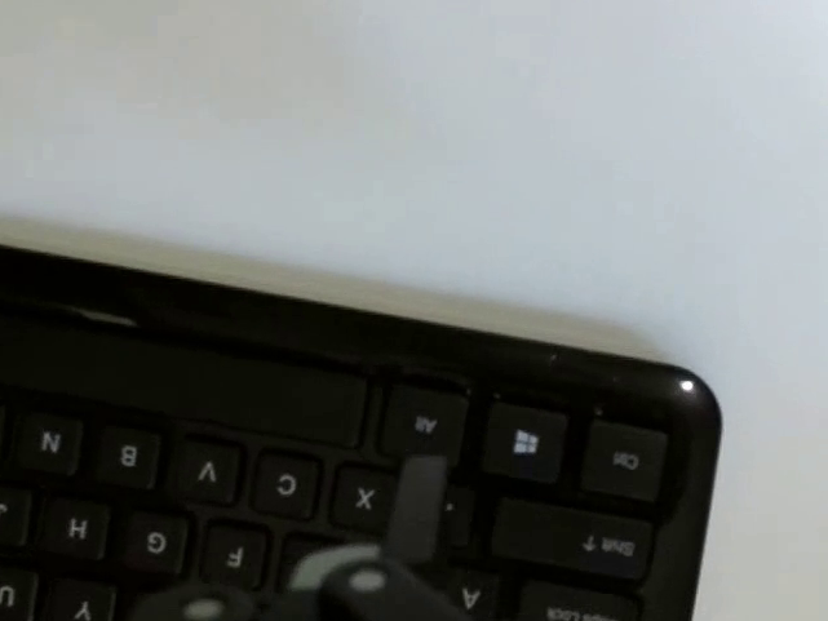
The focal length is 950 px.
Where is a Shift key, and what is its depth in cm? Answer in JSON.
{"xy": [572, 537], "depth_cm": 22.7}
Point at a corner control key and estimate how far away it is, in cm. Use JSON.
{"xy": [624, 461], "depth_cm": 22.6}
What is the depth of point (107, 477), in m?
0.226
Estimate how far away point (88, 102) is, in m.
0.233
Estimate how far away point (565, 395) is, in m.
0.226
